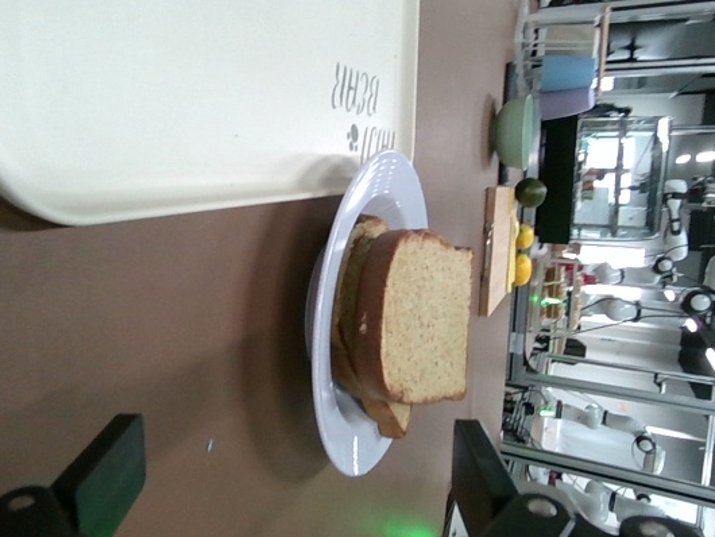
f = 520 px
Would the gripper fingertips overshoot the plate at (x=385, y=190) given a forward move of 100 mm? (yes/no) no
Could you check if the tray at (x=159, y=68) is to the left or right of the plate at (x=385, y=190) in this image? left
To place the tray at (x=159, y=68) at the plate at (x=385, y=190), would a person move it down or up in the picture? down
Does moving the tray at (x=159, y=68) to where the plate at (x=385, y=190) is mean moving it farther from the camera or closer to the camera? farther
